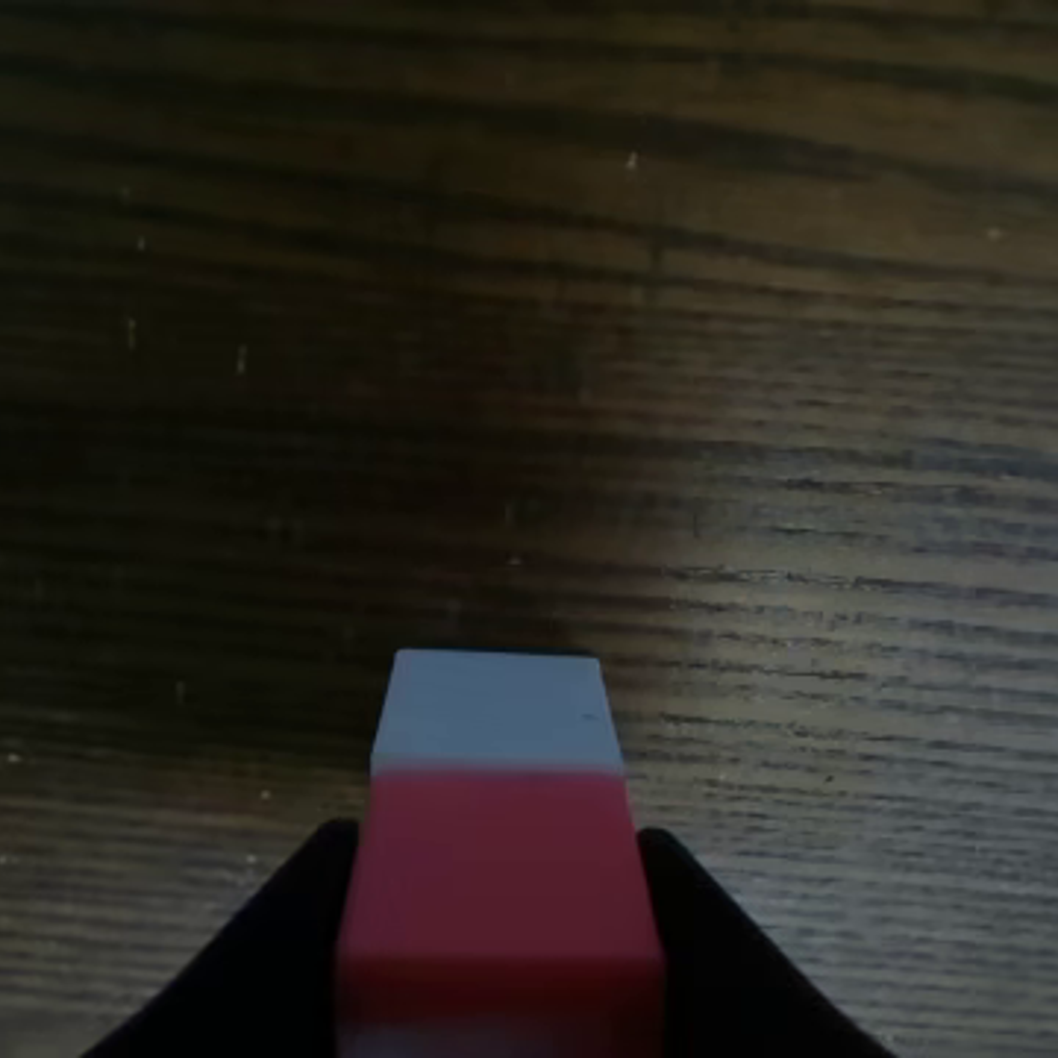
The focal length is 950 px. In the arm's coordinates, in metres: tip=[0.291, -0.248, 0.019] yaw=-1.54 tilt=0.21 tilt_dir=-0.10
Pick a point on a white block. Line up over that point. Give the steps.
White block: pixel (492, 715)
Where the gripper would land: (487, 747)
Error right in the image ≈ 0.000 m
Error up in the image ≈ 0.014 m
Image right, in the arm's axes = (cos(yaw), sin(yaw)) = (cos(-1.54), sin(-1.54)) = (0.031, -1.000)
Image up, in the arm's axes = (-sin(yaw), cos(yaw)) = (1.000, 0.031)
Move = error right × image right + error up × image up = 0.000 × (0.031, -1.000) + 0.014 × (1.000, 0.031) = (0.014, 0.000) m
Goal = tip + move = (0.291, -0.248) + (0.014, 0.000) = (0.305, -0.248) m
Distance to move = √(0.014² + 0.000²) = 0.014 m
Lined up before the move (within 0.02 m)? 0.014 < 0.02, so yes
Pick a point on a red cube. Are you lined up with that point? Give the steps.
Red cube: pixel (483, 918)
Where the gripper would land: (487, 747)
Error right in the image ≈ -0.001 m
Error up in the image ≈ 0.014 m, ignoring height (the point only appears below the landing spot because of the viewpoint)
Image right, in the arm's axes = (cos(yaw), sin(yaw)) = (cos(-1.54), sin(-1.54)) = (0.031, -1.000)
Image up, in the arm's axes = (-sin(yaw), cos(yaw)) = (1.000, 0.031)
Move = error right × image right + error up × image up = -0.001 × (0.031, -1.000) + 0.014 × (1.000, 0.031) = (0.014, 0.001) m
Goal = tip + move = (0.291, -0.248) + (0.014, 0.001) = (0.305, -0.247) m
Distance to move = √(0.014² + 0.001²) = 0.014 m
Lined up (within 0.02 m)? 0.014 < 0.02, so yes
